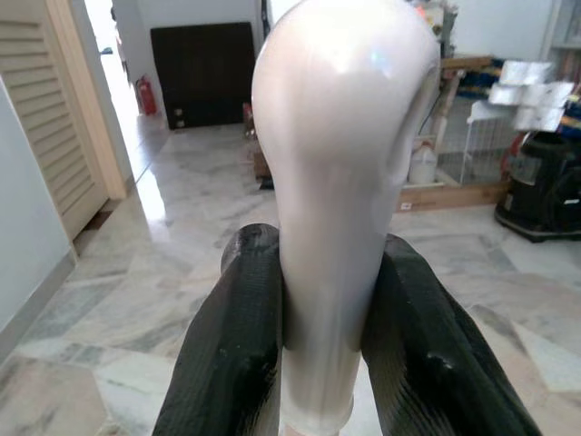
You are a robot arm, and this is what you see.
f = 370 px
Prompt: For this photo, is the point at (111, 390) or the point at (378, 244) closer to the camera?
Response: the point at (378, 244)

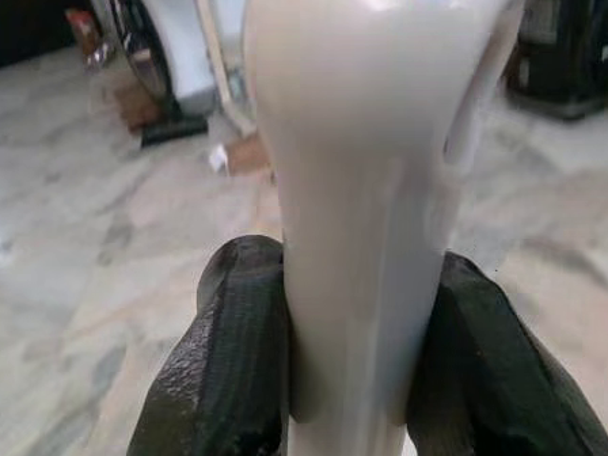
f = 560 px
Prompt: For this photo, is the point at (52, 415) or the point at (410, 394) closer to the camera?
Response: the point at (410, 394)

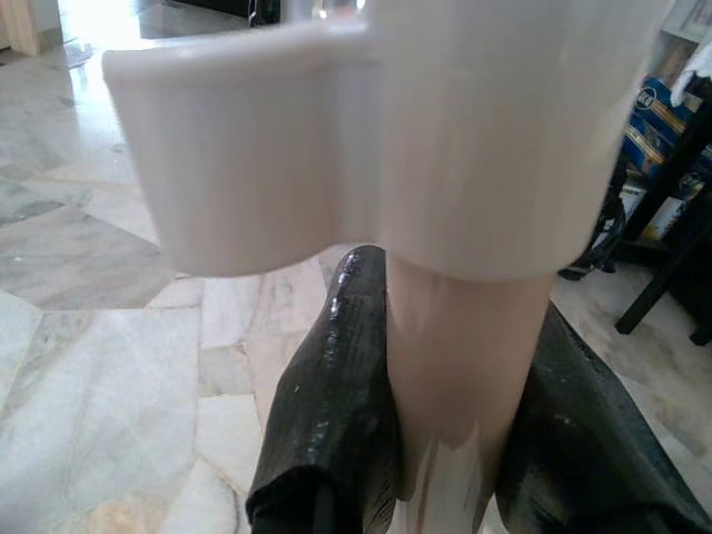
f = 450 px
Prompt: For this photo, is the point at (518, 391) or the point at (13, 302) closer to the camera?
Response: the point at (518, 391)

